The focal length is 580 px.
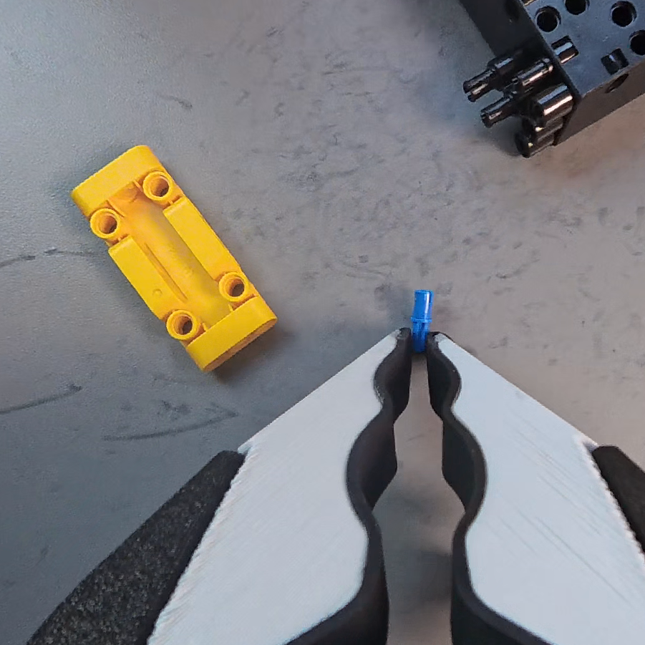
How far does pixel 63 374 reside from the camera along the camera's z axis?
16.6 cm

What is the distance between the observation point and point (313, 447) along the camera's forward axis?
9.6 cm

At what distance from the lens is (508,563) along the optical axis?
0.069m

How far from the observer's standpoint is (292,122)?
0.169 meters

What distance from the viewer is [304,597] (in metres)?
0.069

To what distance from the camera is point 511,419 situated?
9.8 centimetres

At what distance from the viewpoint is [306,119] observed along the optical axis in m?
0.169

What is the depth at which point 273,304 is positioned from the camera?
0.529 ft

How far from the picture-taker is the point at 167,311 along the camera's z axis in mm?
157
